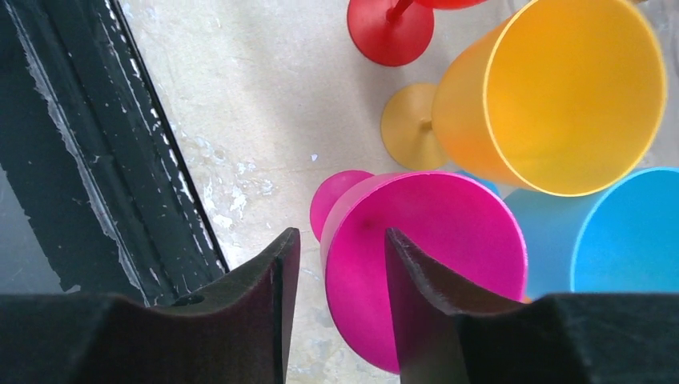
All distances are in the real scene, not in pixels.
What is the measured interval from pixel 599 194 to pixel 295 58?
8.93 inches

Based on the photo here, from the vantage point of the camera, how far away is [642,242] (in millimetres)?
185

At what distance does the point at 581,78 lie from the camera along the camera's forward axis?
17.1cm

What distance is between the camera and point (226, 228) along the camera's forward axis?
28.0 centimetres

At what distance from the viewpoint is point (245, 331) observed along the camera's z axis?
0.208 ft

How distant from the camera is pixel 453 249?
0.170 metres

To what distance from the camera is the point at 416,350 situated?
7.9 centimetres

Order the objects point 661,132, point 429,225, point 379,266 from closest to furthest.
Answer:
point 429,225 → point 379,266 → point 661,132

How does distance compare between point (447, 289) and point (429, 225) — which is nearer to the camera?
point (447, 289)

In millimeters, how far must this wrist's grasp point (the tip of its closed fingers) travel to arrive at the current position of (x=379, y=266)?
56

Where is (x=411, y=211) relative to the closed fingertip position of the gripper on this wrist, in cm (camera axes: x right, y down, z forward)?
(3.5, -0.8, 2.8)

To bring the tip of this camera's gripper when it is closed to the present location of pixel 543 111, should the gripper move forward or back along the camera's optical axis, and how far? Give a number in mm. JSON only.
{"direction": "forward", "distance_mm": 48}

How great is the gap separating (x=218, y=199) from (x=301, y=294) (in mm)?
105

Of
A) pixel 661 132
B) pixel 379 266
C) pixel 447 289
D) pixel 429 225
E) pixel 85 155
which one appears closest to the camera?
pixel 447 289

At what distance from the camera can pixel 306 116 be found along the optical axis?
0.928 feet

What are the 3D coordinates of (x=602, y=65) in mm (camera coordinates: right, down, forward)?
(119, -62, 160)

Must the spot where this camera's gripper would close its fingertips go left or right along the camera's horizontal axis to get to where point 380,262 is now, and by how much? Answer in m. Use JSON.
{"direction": "right", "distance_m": 0.021}

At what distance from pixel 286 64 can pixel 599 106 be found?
212 mm

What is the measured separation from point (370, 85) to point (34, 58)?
0.245 m

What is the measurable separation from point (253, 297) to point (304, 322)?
0.238 metres

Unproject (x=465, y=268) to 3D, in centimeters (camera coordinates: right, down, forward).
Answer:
(5.7, 3.4, 16.5)

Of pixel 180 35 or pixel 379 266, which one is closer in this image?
pixel 379 266

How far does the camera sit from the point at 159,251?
269mm

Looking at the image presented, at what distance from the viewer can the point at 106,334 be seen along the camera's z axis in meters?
0.032

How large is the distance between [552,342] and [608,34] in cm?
17.1

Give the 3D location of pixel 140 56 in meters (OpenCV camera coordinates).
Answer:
(-0.156, -0.107, 0.261)

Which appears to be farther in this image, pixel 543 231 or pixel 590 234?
pixel 590 234
